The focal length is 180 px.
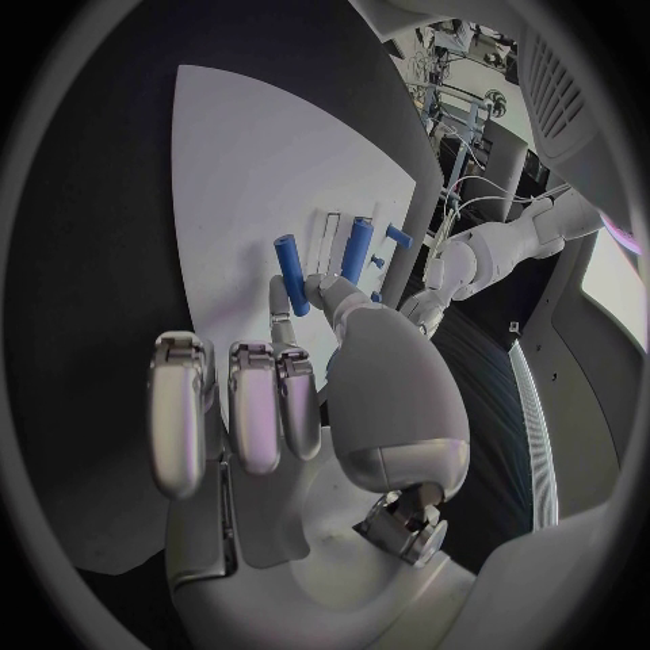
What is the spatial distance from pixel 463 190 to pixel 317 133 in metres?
1.70

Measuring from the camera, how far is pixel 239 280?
4.92 inches

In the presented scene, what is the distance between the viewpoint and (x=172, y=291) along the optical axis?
9.0cm

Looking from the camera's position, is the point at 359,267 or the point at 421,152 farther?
the point at 421,152

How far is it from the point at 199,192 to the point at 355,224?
142 mm

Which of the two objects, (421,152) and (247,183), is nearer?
(247,183)

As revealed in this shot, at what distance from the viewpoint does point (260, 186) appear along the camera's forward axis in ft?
0.34

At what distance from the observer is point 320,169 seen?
133 mm

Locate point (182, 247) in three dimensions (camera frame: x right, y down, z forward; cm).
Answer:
(-7.8, -3.5, 8.2)

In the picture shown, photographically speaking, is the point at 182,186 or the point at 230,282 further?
the point at 230,282

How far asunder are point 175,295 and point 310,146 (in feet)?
0.42

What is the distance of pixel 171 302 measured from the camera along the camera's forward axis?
0.302 ft

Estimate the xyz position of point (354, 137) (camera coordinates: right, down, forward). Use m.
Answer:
(0.032, -0.147, 0.141)

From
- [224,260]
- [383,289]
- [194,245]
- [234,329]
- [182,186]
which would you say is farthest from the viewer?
[383,289]

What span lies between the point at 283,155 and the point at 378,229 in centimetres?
18.9

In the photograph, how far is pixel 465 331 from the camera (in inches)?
77.20

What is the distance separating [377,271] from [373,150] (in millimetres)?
185

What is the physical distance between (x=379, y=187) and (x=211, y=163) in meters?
0.21

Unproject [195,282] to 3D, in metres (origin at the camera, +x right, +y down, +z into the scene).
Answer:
(-0.079, -0.021, 0.097)

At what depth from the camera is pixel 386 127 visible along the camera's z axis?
16.6cm

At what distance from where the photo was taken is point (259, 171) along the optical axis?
97 mm

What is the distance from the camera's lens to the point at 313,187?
13.7 cm

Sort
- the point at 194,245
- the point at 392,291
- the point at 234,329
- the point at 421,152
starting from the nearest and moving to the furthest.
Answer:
1. the point at 194,245
2. the point at 234,329
3. the point at 421,152
4. the point at 392,291
